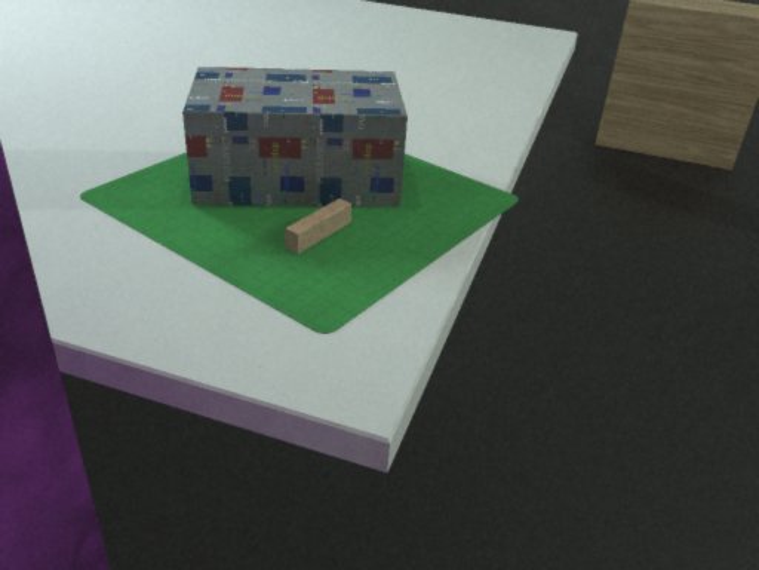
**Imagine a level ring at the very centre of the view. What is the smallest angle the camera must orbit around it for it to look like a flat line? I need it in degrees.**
around 35 deg

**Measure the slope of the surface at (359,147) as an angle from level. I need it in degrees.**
around 90 deg

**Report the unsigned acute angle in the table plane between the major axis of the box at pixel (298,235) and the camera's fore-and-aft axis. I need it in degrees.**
around 35 deg

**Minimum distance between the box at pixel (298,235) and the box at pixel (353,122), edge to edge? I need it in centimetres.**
around 2.0 centimeters

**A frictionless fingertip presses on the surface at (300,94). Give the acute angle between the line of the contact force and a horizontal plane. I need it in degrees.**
around 90 deg

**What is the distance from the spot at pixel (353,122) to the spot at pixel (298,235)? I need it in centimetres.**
around 10.9 centimeters

